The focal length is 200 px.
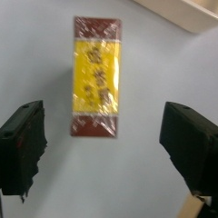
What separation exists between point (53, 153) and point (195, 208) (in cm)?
17.2

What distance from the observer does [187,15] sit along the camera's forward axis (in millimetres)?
194

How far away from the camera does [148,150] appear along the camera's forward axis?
0.226 metres

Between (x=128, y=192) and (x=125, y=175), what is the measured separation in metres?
0.019

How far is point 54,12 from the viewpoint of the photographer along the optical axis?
211 millimetres

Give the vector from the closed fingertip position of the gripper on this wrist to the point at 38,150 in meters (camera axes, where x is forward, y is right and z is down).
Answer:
(-0.023, -0.029, 0.012)

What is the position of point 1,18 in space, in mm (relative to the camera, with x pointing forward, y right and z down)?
(203, -118, -100)

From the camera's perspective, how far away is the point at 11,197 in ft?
0.672

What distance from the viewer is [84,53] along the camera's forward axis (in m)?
0.095

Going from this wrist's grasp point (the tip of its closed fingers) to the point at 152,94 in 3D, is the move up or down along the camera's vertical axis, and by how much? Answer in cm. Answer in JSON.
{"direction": "up", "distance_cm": 2.3}

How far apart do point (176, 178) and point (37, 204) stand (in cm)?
15.8

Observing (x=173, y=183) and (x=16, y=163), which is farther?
(x=173, y=183)

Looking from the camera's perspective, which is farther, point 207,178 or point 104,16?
point 104,16

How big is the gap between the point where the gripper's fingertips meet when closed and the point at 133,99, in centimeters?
11.5

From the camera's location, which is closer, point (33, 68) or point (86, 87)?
point (86, 87)

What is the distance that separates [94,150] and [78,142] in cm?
1.9

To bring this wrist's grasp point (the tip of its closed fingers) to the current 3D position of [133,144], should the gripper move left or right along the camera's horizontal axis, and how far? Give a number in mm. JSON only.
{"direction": "right", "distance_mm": 30}

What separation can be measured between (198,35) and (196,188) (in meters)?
0.203

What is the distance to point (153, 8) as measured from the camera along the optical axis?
211mm

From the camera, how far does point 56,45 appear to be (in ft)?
0.695

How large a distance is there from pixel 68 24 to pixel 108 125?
0.161 m

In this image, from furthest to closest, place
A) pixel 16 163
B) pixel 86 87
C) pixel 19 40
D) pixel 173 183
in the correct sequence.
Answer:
pixel 173 183, pixel 19 40, pixel 86 87, pixel 16 163

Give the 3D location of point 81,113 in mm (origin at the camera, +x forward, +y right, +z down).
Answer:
(95, -14, 2)

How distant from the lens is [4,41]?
20.4cm

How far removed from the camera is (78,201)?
0.215 meters

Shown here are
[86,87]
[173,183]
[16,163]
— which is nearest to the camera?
[16,163]

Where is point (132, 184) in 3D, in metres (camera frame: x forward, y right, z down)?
(0.224, 0.025, 0.085)
